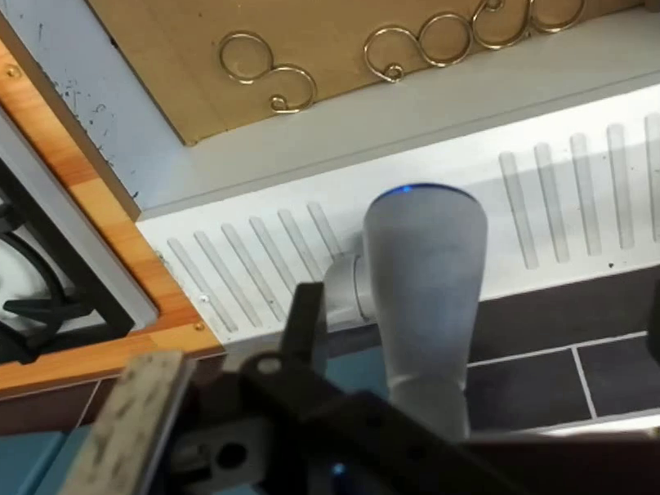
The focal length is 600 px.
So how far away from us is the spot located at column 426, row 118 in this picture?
~0.333 m
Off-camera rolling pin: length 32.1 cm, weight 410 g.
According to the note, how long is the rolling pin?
32.1 cm
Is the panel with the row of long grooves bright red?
No, the grooved panel is white.
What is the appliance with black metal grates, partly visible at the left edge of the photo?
A gas stove
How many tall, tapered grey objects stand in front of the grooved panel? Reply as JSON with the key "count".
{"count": 1}
